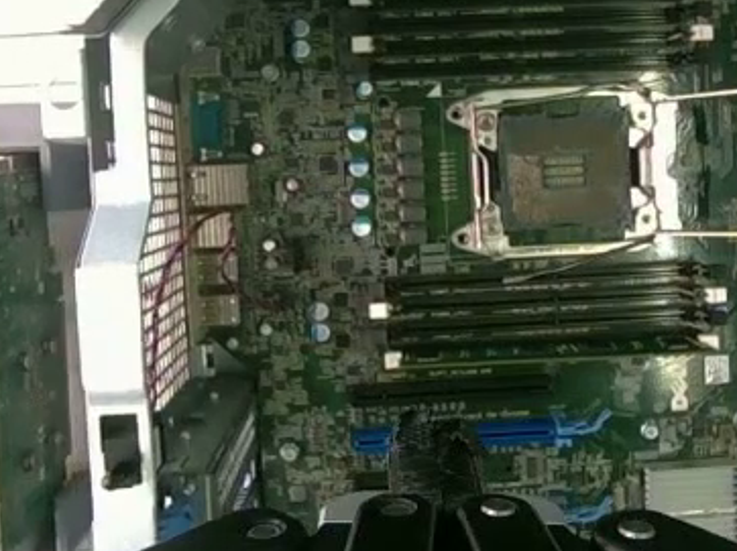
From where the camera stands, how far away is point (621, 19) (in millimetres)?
344

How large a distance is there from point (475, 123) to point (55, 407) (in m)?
0.221

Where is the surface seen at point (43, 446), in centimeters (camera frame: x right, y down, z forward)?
(-13.6, 7.1, 34.7)

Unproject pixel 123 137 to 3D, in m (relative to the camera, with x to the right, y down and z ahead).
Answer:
(-0.068, -0.039, 0.222)

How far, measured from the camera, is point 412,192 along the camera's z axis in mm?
352

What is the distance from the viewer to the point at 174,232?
31.3 centimetres

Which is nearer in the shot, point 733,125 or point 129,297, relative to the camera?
point 129,297

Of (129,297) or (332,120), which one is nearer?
(129,297)

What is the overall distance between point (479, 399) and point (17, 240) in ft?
0.675

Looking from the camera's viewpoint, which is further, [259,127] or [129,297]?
[259,127]

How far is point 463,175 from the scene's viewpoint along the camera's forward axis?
35.5 centimetres

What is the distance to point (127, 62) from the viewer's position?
0.220 meters

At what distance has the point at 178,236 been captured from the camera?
320mm

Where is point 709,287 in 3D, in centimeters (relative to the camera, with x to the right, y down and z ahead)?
(15.1, 0.5, 35.1)

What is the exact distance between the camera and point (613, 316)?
14.18 inches

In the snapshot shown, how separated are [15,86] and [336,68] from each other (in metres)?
0.151

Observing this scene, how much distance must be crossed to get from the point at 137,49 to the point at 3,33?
188 millimetres

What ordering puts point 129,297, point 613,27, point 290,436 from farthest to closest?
point 290,436, point 613,27, point 129,297

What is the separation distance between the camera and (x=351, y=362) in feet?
1.203

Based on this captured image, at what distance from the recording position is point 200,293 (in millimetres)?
341

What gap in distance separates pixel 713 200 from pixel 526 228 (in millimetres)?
87

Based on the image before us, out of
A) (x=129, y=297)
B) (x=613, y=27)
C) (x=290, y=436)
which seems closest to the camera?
(x=129, y=297)

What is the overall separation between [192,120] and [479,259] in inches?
5.48
